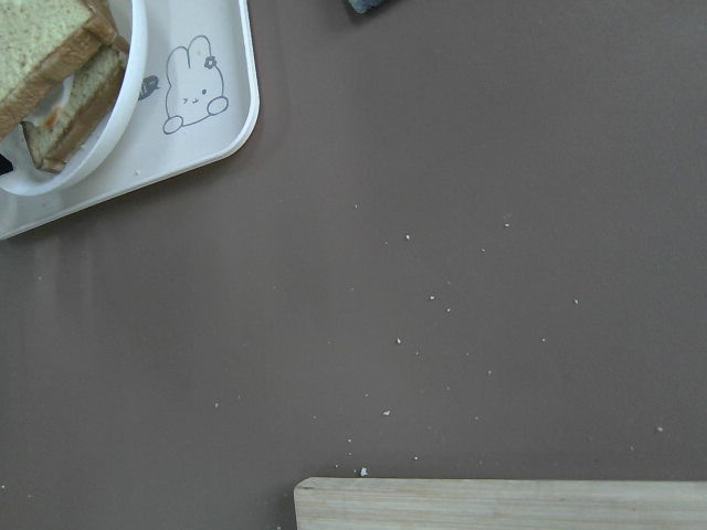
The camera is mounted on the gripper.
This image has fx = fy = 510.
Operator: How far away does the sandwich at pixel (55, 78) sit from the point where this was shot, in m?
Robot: 0.343
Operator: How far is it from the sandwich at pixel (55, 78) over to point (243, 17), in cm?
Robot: 13.4
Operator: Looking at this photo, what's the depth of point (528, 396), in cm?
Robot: 25.4
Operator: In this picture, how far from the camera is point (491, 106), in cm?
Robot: 27.3
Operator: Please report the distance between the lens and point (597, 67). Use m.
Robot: 0.252
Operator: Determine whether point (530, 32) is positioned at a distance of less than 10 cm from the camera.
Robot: No
